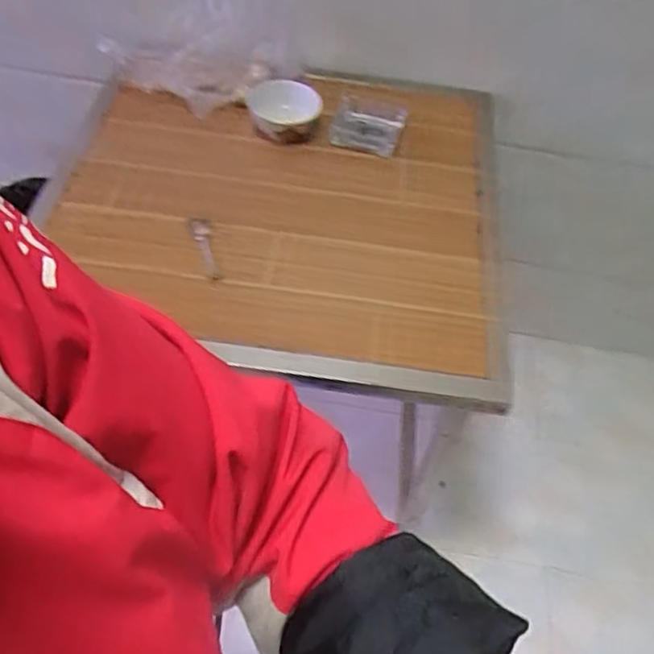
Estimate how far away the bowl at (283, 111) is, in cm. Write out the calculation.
Opposite edges: (246, 104), (322, 104)
True size ≈ 11.2 cm
Apparent size = 322 − 246 = 76 px
Focal length ≈ 650 px
Distance = focal length × true size ÷ apparent size = 650 × 11.2 ÷ 76 = 95.8 cm
